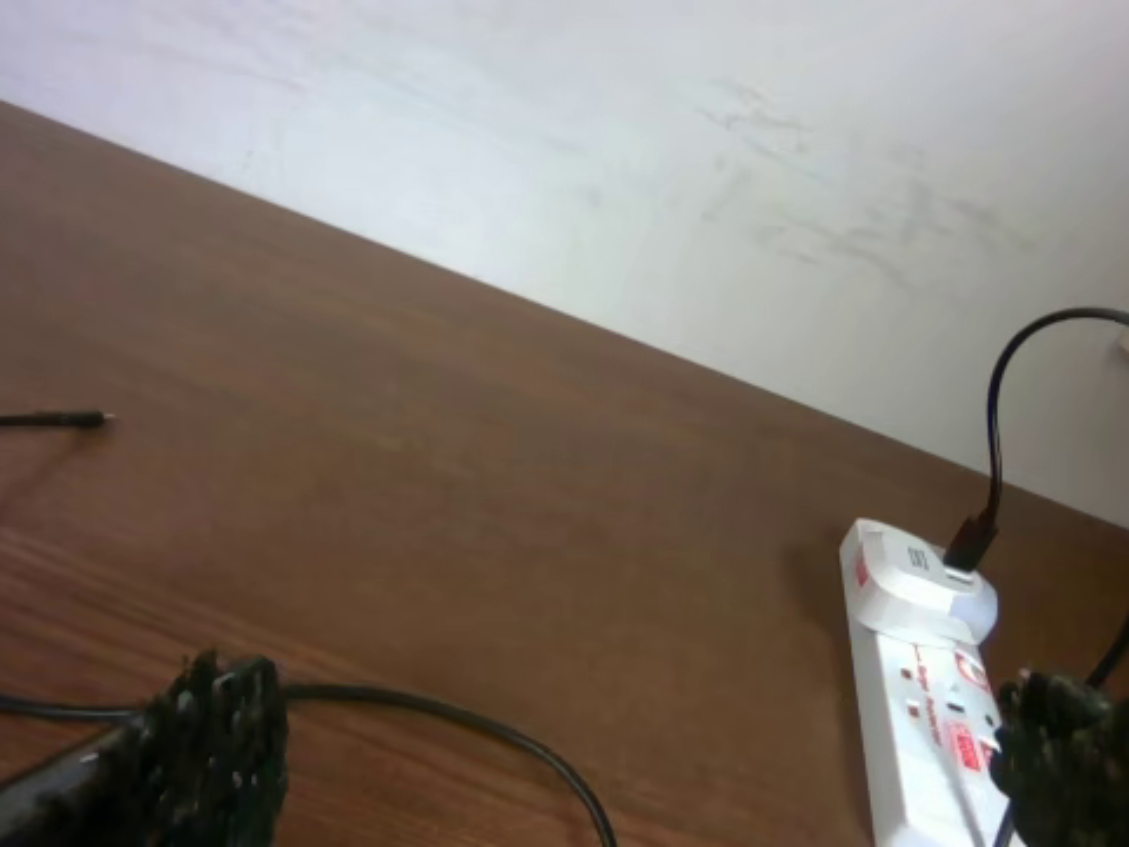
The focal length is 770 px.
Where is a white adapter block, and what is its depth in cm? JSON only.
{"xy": [927, 707], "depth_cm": 33.5}
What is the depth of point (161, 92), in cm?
57.9
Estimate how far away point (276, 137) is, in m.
0.585
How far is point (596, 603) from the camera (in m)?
0.357
